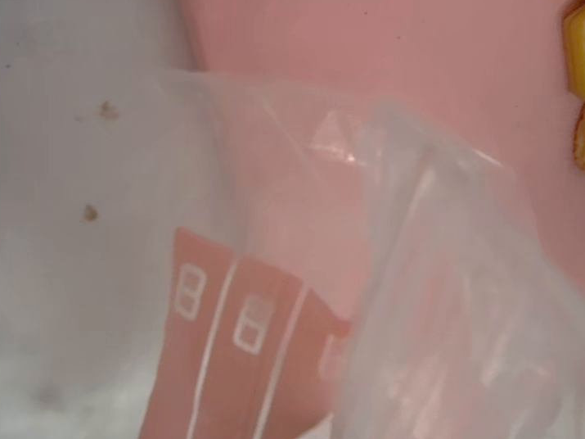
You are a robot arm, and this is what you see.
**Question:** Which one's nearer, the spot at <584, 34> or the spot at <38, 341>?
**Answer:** the spot at <38, 341>

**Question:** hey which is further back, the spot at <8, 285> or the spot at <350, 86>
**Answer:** the spot at <350, 86>

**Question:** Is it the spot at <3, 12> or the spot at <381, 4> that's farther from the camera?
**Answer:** the spot at <381, 4>

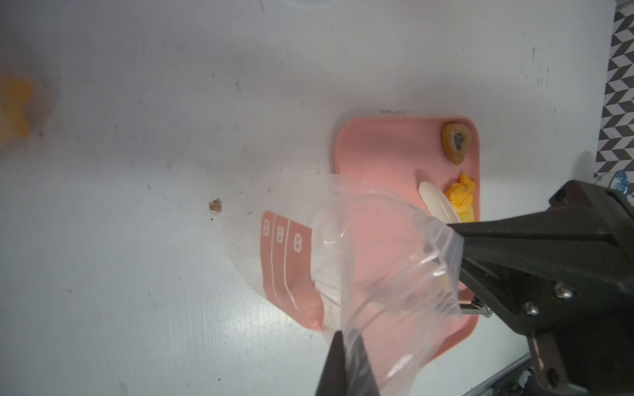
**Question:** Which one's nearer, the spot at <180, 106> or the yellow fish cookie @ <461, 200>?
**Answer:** the spot at <180, 106>

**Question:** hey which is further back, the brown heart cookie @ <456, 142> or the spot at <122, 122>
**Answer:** the brown heart cookie @ <456, 142>

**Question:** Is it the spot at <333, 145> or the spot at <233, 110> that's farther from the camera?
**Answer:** the spot at <333, 145>

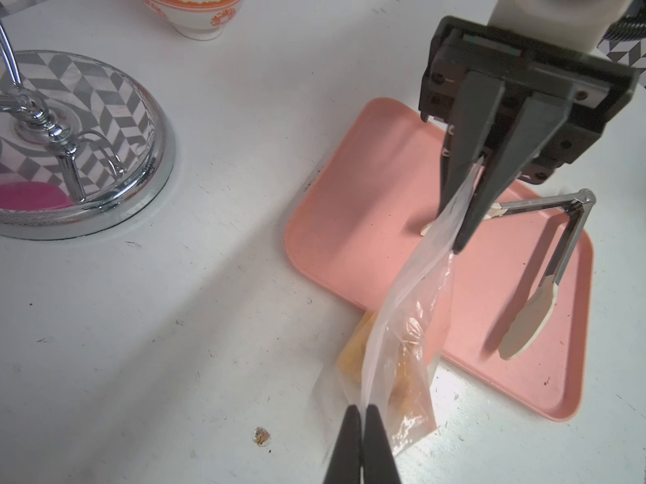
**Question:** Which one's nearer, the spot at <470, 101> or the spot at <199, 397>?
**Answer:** the spot at <470, 101>

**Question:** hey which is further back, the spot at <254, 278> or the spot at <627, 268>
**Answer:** the spot at <627, 268>

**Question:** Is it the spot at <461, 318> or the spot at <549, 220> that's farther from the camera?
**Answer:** the spot at <549, 220>

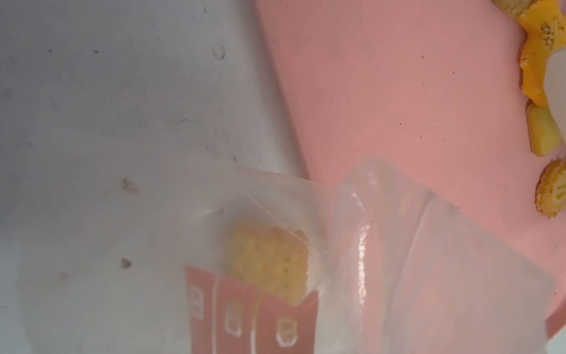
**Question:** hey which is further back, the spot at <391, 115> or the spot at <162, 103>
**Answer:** the spot at <391, 115>

